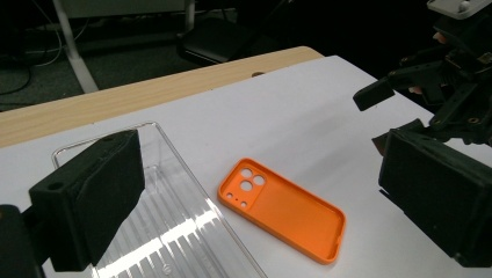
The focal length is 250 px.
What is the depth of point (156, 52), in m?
1.70
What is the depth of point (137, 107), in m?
0.42
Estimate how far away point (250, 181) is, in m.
0.33
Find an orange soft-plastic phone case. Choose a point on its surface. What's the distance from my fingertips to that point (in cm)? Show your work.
Where the fingertips would meet: pixel (268, 143), depth ≈ 11.2 cm
Orange soft-plastic phone case: pixel (294, 216), depth ≈ 30.8 cm
Forward = object depth - fingertip depth = 30.8 - 11.2 = 19.6 cm
Right of the fingertips ≈ 4.9 cm
Down from the fingertips ≈ 9.2 cm
Distance = √(forward² + right² + down²) = √(19.6² + 4.9² + 9.2²) = 22.2 cm
